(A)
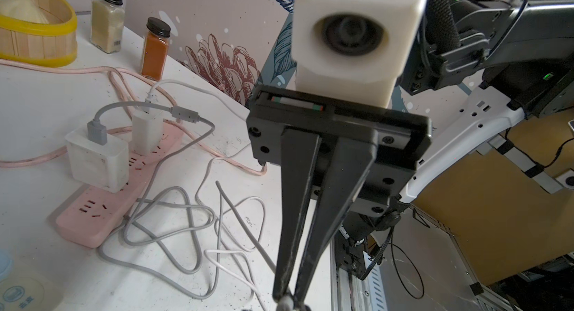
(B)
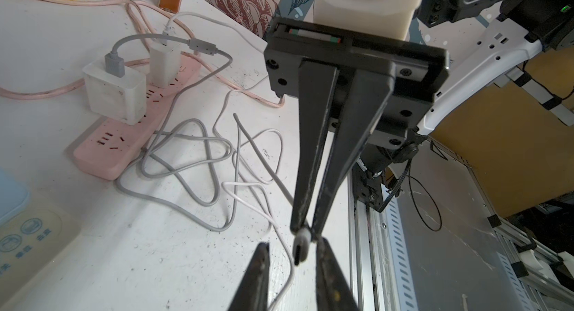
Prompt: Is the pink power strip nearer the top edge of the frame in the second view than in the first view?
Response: Yes

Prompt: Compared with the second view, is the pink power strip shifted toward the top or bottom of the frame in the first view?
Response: Bottom

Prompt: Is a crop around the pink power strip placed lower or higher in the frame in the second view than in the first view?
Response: Higher

